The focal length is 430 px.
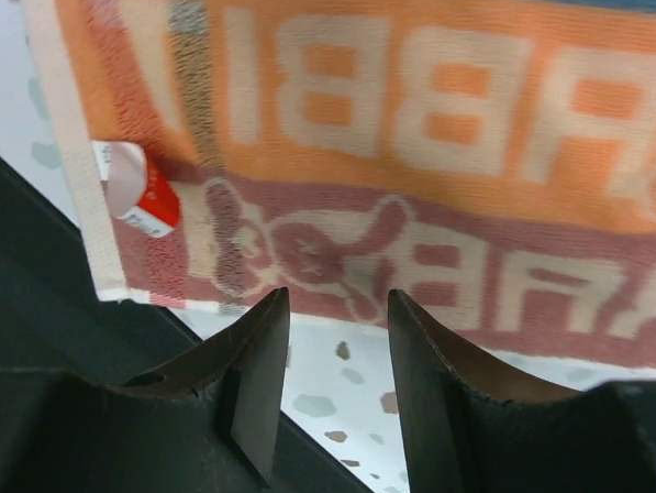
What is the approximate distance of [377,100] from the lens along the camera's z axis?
134 mm

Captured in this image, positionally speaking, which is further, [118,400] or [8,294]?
[8,294]

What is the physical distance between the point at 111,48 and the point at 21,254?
0.353 feet

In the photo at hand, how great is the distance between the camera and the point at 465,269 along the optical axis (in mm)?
157

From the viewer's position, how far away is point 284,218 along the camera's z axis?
16.2 cm

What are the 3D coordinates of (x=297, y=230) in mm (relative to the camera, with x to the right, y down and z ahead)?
(-11, -6, 163)

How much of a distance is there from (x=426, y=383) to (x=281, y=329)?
0.06 meters

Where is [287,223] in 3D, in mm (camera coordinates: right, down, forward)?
(-15, -8, 163)

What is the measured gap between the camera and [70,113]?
0.16 metres

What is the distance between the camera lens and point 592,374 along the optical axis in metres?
0.17

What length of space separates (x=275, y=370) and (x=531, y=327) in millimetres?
102

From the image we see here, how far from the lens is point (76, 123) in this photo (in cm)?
16.1

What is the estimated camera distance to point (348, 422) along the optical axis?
20.8cm

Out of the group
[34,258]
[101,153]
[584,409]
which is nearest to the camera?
[584,409]

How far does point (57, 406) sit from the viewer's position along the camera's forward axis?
1.38 inches

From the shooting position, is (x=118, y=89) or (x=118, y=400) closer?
(x=118, y=400)

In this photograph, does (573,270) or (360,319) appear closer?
(573,270)

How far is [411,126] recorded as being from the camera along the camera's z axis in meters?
0.14

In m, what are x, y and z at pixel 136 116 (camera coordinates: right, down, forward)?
(-0.067, -0.046, 0.154)

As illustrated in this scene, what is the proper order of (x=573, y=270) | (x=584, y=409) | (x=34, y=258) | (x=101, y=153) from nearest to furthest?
1. (x=584, y=409)
2. (x=573, y=270)
3. (x=101, y=153)
4. (x=34, y=258)

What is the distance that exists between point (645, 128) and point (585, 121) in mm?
16

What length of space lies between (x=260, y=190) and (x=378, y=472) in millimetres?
160

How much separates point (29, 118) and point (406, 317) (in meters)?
0.16
